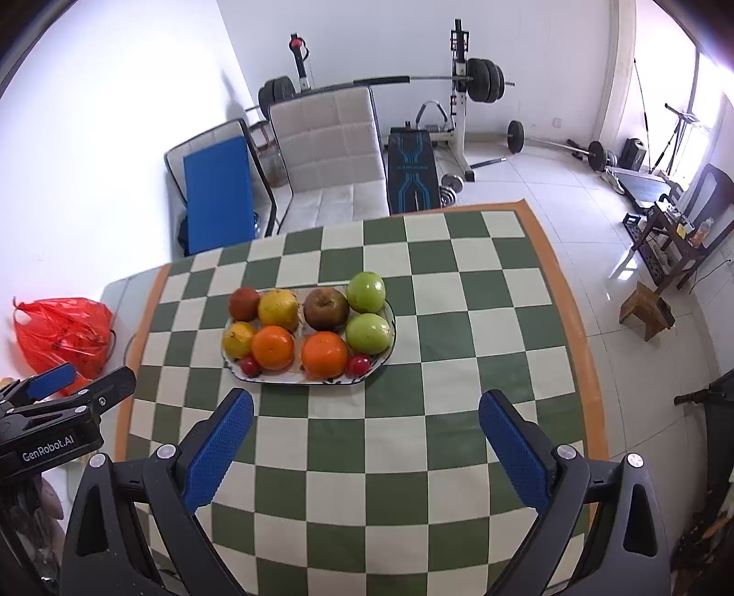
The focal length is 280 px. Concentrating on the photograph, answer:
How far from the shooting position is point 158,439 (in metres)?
0.37

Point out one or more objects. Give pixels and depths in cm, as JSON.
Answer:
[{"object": "checkered cloth", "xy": [413, 431], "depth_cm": 34.0}]

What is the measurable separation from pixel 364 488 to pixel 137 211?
1135 mm

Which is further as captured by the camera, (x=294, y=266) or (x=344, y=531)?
(x=294, y=266)

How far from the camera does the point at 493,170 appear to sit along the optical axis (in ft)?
5.59

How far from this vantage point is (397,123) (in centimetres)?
180.7

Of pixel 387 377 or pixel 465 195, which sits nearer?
pixel 387 377

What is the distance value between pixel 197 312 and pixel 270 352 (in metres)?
0.25

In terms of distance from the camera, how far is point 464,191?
62.99 inches

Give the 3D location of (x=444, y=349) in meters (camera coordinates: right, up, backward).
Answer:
(0.114, -0.054, -0.389)

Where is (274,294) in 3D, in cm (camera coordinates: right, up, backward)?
(-13.1, 2.5, -39.9)

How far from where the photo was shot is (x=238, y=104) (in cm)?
141.2

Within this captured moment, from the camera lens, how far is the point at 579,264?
1231 millimetres

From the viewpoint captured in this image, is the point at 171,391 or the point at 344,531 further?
the point at 171,391

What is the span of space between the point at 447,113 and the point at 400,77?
58.3 centimetres

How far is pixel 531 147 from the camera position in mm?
1861

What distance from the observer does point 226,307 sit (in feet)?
1.59

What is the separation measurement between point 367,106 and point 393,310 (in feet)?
2.72
